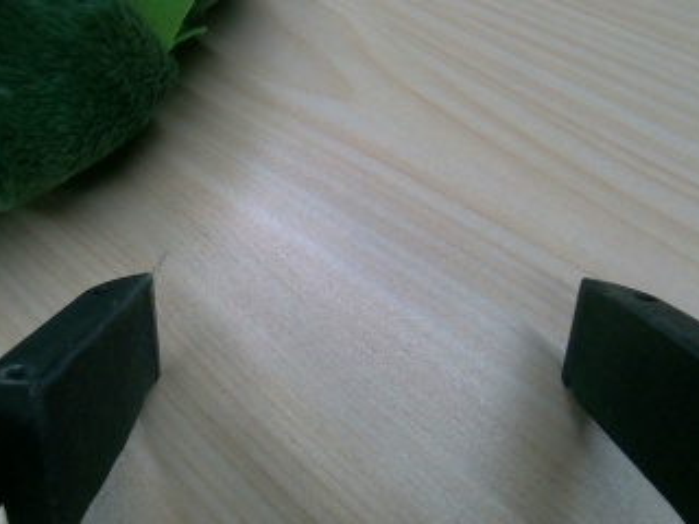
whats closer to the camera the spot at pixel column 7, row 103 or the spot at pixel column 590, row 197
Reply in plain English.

The nearer one is the spot at pixel column 7, row 103.

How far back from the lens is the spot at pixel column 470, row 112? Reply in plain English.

The camera is 14.1 cm from the spot at pixel column 470, row 112.

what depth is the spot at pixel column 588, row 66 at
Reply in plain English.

15.3 cm, roughly.

